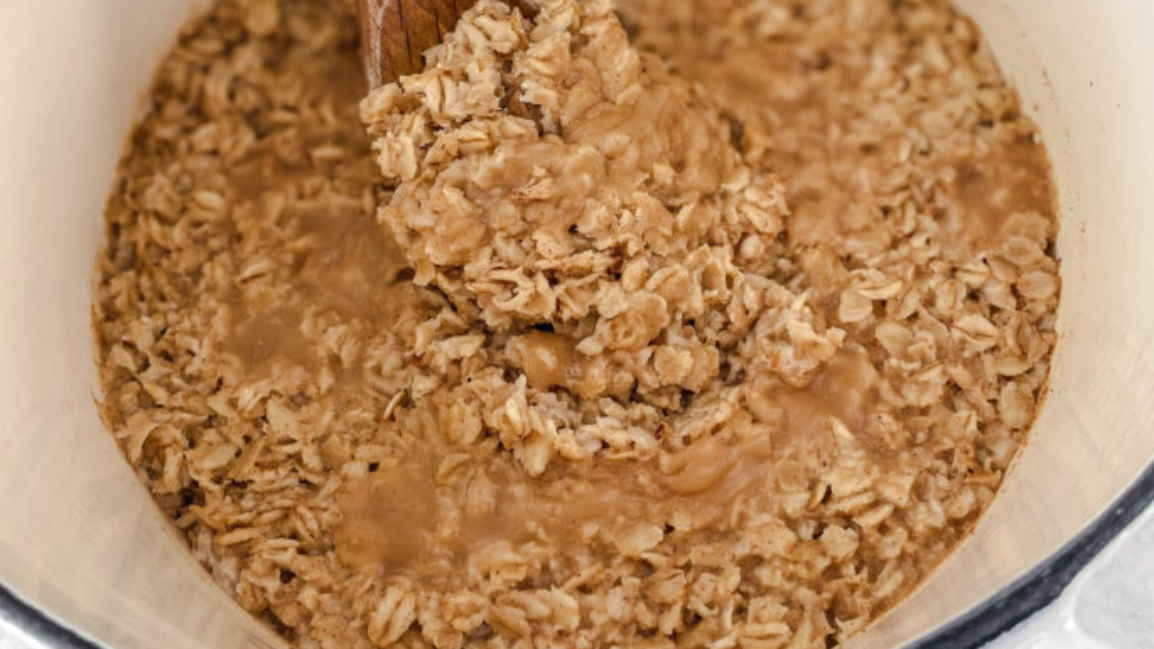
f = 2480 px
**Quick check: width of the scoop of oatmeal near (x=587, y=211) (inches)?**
about 2.1 inches

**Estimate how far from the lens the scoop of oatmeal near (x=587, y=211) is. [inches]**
about 15.8 inches

